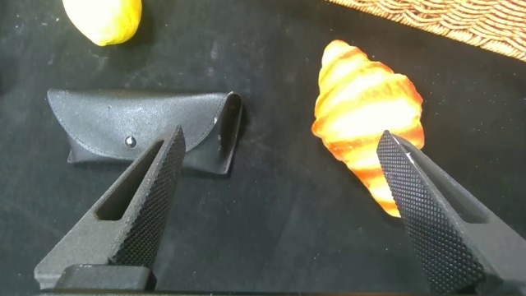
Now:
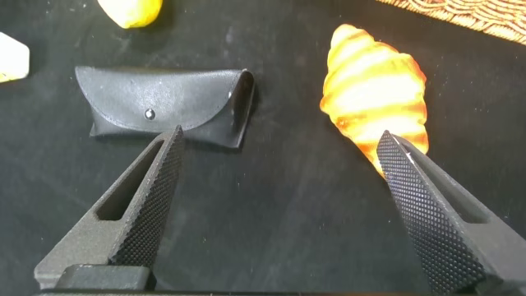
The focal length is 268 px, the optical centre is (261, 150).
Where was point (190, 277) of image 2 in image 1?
out of view
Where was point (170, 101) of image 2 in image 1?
[152, 128]
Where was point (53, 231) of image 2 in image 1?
[31, 266]
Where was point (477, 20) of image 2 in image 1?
[473, 36]
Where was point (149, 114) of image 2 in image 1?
[129, 142]
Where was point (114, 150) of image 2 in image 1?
[95, 178]
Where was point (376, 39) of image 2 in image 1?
[369, 57]
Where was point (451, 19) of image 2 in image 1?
[447, 33]
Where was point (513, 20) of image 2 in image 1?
[511, 36]
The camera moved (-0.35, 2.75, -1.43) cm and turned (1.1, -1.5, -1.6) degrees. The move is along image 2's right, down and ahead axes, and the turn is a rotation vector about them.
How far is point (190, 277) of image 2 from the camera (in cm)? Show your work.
Match in image 1: out of view, so can't triangulate
Estimated depth ≈ 24.6 cm
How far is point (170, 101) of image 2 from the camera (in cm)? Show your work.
Match in image 1: (152, 128)
Lens distortion: small
Without the rotation = (152, 128) rotated by (-1.1, 1.5, 1.6) degrees = (161, 130)
Parallax in y = 130 − 101 = 29 px
Pixels from centre = 130 − 150 = -20 px
Depth = (focal length × move down − pixels from centre × move ahead) ÷ parallax = (268 × 2.75 − (-20) × (-1.43)) ÷ 29 = (737 − 28.6) ÷ 29 = 708.4 ÷ 29 = 24.4 cm
